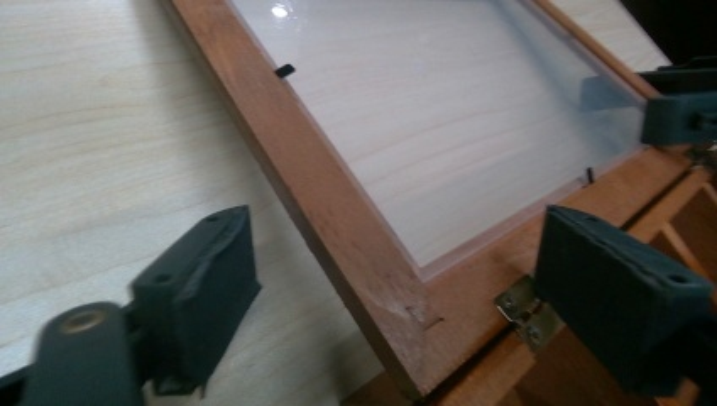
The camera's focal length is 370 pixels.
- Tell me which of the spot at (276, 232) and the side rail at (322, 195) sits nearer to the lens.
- The side rail at (322, 195) is closer to the camera.
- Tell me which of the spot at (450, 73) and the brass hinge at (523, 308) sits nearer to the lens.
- The brass hinge at (523, 308) is closer to the camera.
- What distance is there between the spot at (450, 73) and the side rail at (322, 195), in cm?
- That's roughly 16.2 centimetres.
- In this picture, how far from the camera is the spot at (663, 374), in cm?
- Close to 6.3 centimetres.
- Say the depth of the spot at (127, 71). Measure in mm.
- It's about 129 millimetres away.
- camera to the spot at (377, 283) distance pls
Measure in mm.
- Its depth is about 79 millimetres.
